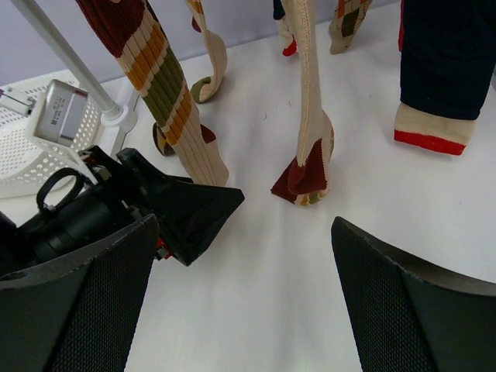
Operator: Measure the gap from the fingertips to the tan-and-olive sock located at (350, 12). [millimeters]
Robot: 417 mm.
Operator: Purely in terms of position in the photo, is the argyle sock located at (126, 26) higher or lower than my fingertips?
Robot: Higher.
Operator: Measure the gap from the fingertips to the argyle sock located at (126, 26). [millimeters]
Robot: 156 mm.
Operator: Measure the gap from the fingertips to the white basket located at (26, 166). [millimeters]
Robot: 435 mm.
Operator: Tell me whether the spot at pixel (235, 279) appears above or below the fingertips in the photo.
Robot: Below.
